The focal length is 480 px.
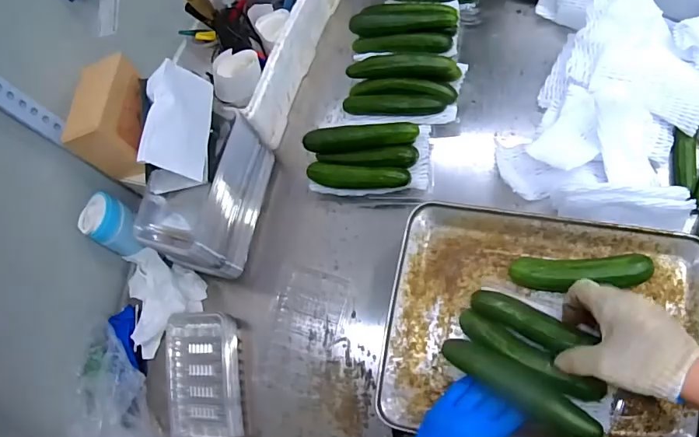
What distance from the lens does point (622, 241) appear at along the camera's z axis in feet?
1.423

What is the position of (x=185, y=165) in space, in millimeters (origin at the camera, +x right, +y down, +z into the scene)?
(-209, -61, 565)

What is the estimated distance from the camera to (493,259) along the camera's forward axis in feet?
1.568

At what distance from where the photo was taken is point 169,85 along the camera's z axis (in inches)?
21.89

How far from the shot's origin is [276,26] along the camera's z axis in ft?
2.395

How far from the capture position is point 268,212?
733 millimetres

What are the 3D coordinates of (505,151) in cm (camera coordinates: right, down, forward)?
(20.7, -9.0, 60.7)

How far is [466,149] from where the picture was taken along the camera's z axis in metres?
0.646

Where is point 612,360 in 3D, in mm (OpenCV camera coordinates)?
(193, 112, 312)

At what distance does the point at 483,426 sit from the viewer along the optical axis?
1.186 ft

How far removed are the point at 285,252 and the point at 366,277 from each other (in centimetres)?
13.8

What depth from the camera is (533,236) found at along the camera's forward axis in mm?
468

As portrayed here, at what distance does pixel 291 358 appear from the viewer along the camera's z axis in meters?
0.623

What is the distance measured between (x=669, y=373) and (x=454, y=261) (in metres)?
0.250
